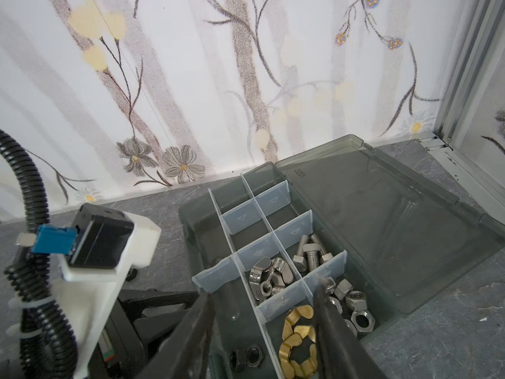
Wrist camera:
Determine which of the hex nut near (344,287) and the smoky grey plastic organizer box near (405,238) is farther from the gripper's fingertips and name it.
smoky grey plastic organizer box
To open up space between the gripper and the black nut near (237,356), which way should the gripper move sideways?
right
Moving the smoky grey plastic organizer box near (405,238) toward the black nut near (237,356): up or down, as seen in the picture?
down
